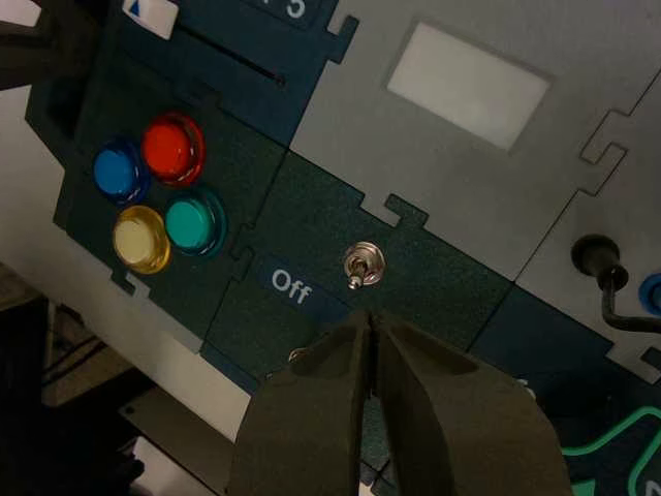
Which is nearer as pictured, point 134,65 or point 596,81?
point 596,81

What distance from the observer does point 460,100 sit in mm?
147

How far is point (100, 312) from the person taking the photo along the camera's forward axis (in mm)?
356

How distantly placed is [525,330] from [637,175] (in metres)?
0.061

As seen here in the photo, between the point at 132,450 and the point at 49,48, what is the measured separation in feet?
1.372

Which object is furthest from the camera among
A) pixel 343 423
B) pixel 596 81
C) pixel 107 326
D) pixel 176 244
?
pixel 107 326

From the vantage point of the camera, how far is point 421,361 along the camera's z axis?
0.095 m

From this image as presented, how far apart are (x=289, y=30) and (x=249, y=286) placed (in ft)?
0.343

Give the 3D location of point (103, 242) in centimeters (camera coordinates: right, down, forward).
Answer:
(-11.3, -0.3, 22.2)

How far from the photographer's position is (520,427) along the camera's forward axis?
7.0 centimetres

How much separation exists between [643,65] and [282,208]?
13.0 cm

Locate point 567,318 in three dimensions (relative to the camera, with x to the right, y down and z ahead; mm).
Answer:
(80, 24, 144)

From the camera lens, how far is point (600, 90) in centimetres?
13.1

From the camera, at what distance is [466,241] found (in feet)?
0.503

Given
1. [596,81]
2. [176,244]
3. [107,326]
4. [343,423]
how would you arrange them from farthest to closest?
1. [107,326]
2. [176,244]
3. [596,81]
4. [343,423]

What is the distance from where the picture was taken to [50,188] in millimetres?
356

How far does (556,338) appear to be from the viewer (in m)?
0.147

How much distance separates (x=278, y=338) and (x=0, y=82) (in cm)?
15.0

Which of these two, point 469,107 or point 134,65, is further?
point 134,65

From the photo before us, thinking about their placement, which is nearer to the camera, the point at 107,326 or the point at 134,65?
the point at 134,65

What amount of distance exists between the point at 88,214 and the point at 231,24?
0.120 m

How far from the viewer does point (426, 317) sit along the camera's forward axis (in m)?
0.163

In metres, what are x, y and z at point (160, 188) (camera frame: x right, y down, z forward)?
(-0.077, -0.027, 0.201)
